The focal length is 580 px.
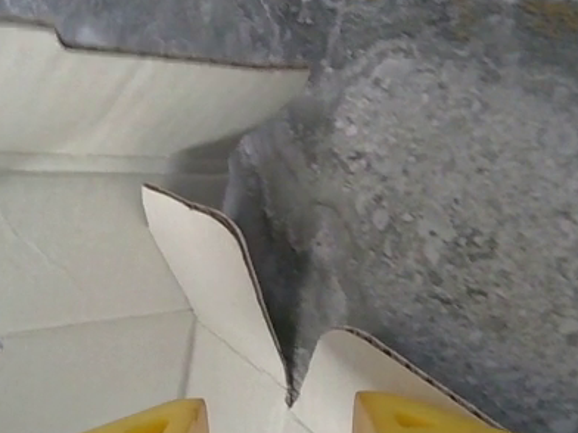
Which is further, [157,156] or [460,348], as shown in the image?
[157,156]

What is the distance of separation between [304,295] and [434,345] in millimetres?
34

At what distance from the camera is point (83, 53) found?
86 millimetres

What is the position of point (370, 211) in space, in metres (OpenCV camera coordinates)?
(0.016, -0.001, 0.113)

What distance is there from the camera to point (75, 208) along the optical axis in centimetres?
12.1

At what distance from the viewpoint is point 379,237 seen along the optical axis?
0.11m

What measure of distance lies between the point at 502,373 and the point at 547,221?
0.084 ft

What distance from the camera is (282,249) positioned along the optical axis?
0.440ft

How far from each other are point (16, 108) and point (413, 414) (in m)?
0.08

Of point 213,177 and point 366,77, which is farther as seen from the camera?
point 213,177

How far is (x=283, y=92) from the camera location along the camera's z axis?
122mm

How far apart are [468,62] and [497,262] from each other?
33 millimetres

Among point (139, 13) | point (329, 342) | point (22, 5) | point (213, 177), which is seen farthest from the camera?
point (22, 5)

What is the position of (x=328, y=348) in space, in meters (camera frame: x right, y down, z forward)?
(0.008, 0.027, 0.120)

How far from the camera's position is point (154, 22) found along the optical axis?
0.18 m

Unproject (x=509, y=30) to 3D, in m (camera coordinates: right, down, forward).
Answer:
(0.034, -0.029, 0.090)

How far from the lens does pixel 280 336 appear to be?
0.14m

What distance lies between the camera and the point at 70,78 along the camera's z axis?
3.57 inches

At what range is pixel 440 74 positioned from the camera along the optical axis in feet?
0.33

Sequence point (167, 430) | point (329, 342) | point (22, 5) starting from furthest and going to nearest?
point (22, 5), point (329, 342), point (167, 430)

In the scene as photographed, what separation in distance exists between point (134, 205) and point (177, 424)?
0.06 metres

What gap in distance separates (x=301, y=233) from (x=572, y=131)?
0.06m

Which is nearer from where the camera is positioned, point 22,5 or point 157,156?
point 157,156
